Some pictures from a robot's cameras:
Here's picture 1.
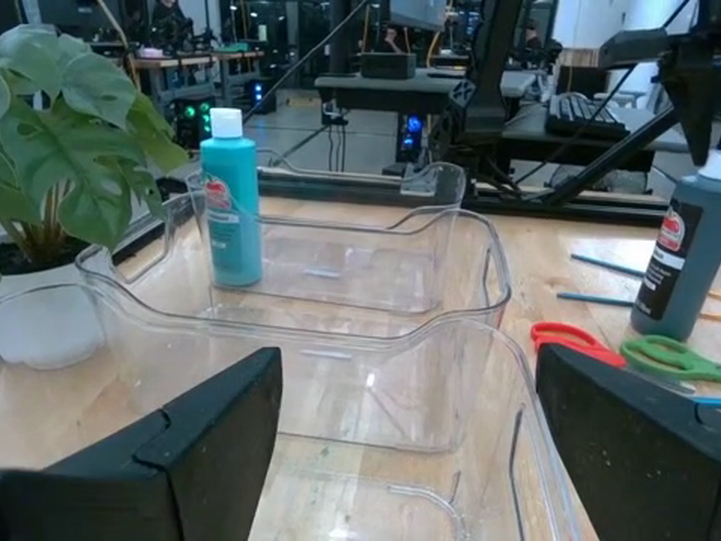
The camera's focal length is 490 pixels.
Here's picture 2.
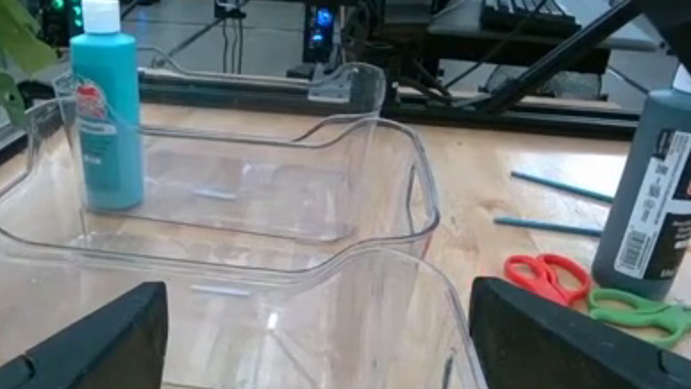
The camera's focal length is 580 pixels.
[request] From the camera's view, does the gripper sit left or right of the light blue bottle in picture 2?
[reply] Right
